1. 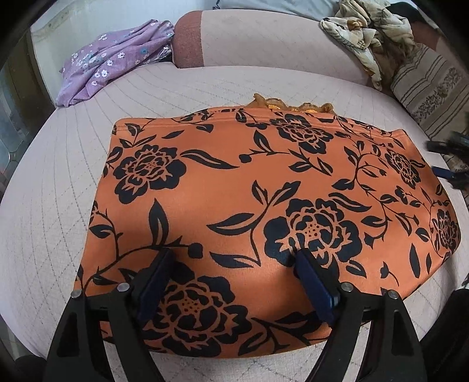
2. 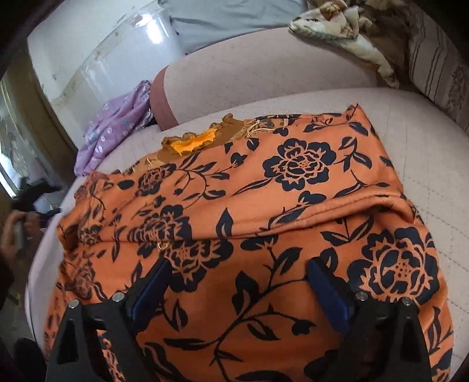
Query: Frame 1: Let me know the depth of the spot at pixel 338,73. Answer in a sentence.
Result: In camera coordinates, the spot at pixel 338,73 has a depth of 45.1 cm.
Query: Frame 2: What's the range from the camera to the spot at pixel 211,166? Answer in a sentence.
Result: From the lens, the spot at pixel 211,166 is about 21.5 cm away.
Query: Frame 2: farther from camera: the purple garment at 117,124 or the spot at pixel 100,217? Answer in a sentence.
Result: Depth comparison of the purple garment at 117,124 and the spot at pixel 100,217: the farther is the purple garment at 117,124.
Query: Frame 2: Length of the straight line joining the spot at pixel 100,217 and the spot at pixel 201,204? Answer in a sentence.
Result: Going straight from the spot at pixel 100,217 to the spot at pixel 201,204 covers 20.0 cm.
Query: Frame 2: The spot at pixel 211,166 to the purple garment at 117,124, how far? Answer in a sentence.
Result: As the crow flies, the spot at pixel 211,166 to the purple garment at 117,124 is 55.9 cm.
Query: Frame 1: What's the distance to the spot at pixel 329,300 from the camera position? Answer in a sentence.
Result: The depth of the spot at pixel 329,300 is 6.5 cm.
